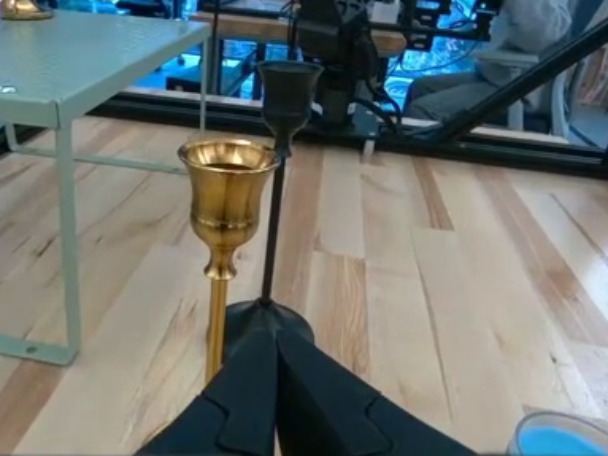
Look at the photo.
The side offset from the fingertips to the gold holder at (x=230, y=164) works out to 10 mm to the left.
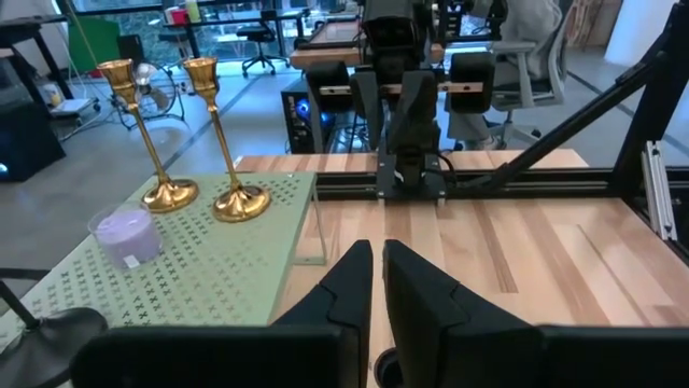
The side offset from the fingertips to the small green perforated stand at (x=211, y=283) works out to 131 mm to the left.
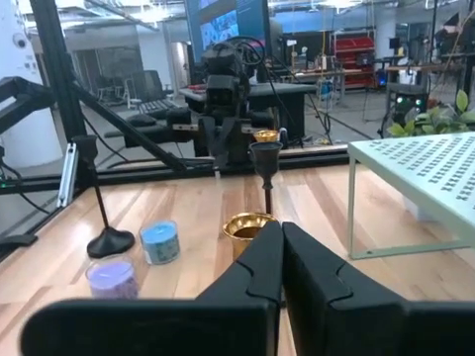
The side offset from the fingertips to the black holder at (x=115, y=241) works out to 209 mm to the left.
